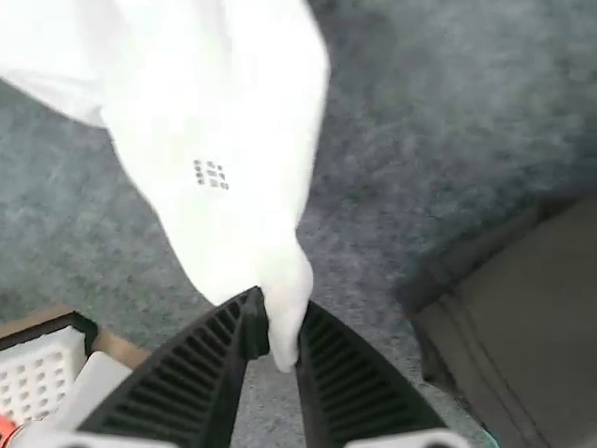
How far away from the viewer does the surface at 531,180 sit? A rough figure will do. 210 mm
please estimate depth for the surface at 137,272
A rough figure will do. 228 mm
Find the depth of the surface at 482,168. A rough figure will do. 208 mm
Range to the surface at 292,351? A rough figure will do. 116 mm
